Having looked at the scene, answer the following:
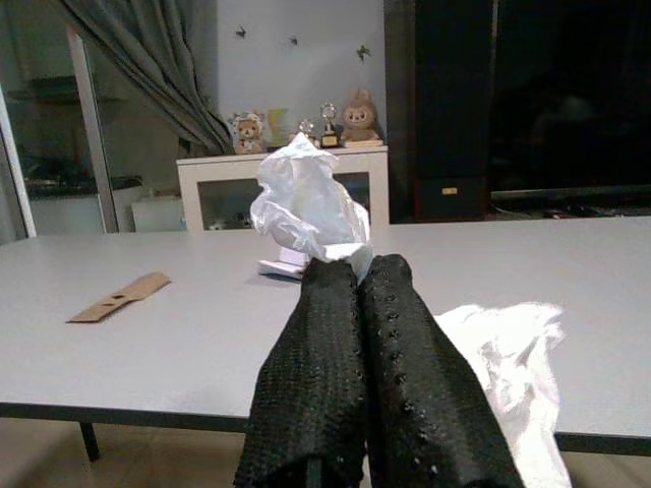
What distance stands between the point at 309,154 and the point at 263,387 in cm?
6.1

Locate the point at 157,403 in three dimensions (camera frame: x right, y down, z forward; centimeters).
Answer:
(-14.2, 14.0, 34.9)

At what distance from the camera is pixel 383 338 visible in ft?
0.219

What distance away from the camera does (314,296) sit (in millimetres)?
76

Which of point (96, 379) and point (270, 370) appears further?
point (96, 379)

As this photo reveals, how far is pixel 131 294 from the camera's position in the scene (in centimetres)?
61.0

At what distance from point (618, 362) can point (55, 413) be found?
0.495m

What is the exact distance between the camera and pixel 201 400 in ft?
1.145

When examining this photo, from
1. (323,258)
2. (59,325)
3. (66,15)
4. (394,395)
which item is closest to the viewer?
(394,395)

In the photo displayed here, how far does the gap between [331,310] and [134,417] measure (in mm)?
336

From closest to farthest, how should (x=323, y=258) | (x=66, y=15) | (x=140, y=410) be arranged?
(x=323, y=258) → (x=140, y=410) → (x=66, y=15)

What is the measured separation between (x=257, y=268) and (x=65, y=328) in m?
0.287

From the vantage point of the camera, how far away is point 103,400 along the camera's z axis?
36.2 cm

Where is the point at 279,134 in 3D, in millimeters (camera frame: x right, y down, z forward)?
(-176, -405, 1603)

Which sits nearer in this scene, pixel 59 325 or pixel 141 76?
pixel 59 325

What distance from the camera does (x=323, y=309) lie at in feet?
0.235

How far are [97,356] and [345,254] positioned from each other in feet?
1.466

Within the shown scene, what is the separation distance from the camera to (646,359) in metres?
0.363

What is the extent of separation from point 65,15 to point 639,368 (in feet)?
6.593

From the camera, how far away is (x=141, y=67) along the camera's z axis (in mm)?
1588

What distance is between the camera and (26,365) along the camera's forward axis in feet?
1.436

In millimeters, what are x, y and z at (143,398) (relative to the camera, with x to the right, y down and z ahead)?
(-158, 139, 360)
